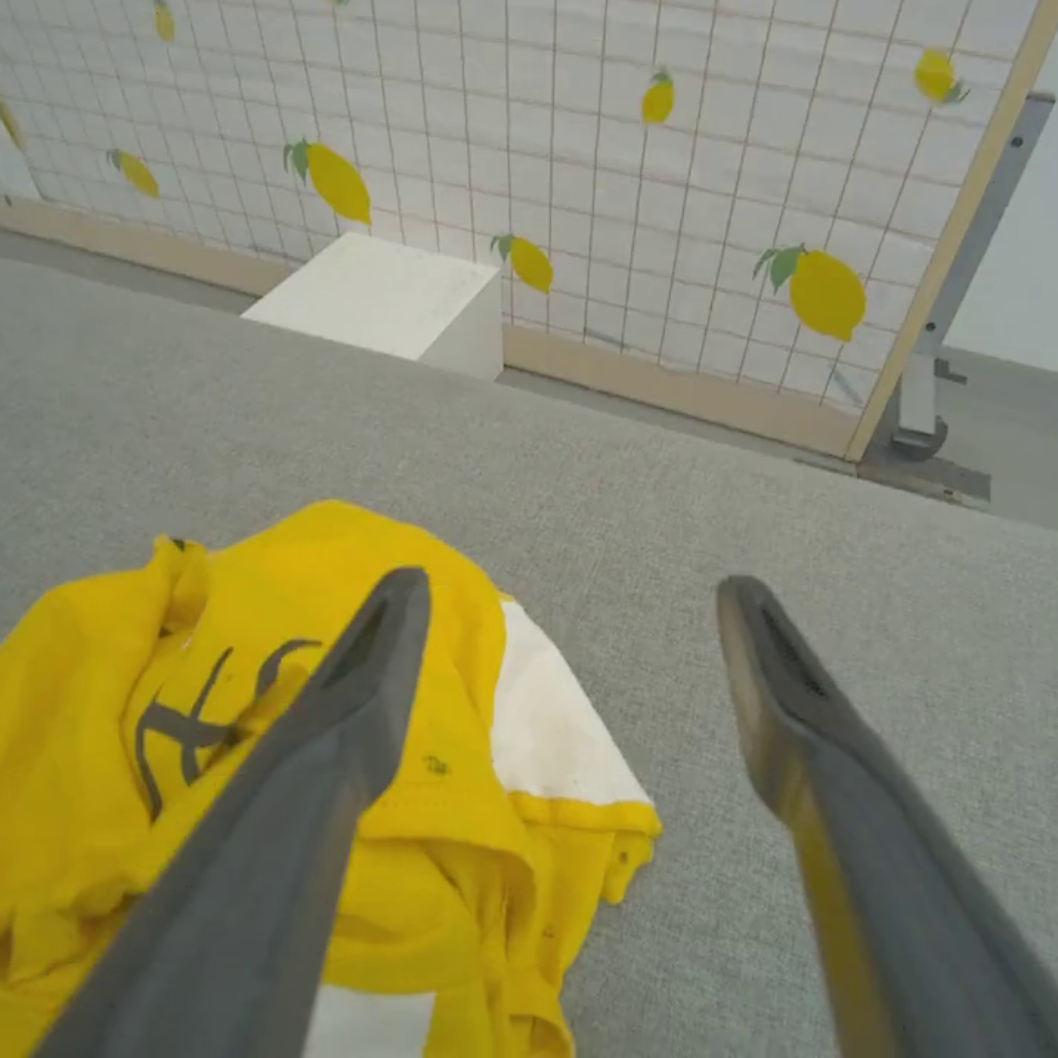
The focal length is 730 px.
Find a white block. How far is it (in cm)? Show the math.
Pixel: (390, 299)
Edges: (292, 274), (500, 326)
Span in the image = √((500 - 292)² + (326 - 274)²) = 214 px
Physical span ≈ 25.1 cm
Distance from the camera = focal length · physical span / span in the image = 730 · 25.1 / 214 = 85.6 cm
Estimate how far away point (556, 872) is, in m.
0.193
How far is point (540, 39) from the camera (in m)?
0.678
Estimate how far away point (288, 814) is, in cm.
6.8
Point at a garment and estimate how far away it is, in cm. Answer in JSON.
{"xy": [154, 661], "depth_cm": 18.6}
